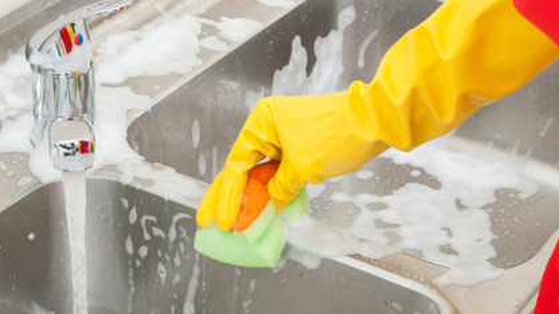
- How far back from the lens is the green sponge seen at x=253, y=238?
- The camera is 125 cm from the green sponge seen at x=253, y=238.
